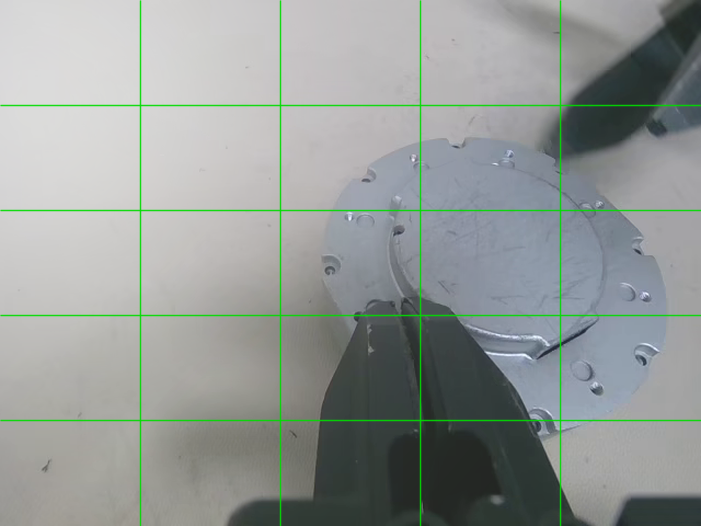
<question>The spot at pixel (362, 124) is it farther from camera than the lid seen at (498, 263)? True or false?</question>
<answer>true</answer>
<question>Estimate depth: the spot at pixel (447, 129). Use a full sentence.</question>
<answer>The z-distance from the camera to the spot at pixel (447, 129) is 18.7 cm.</answer>
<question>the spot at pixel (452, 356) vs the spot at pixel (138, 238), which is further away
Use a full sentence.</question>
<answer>Between the spot at pixel (452, 356) and the spot at pixel (138, 238), the greater distance from the camera belongs to the spot at pixel (138, 238).</answer>
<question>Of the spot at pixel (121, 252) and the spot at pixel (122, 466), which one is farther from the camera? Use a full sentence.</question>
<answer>In this photo, of the spot at pixel (122, 466) and the spot at pixel (121, 252), the more distant one is the spot at pixel (121, 252).</answer>
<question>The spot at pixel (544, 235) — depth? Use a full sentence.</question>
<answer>The spot at pixel (544, 235) appears at a camera distance of 11.5 cm.</answer>
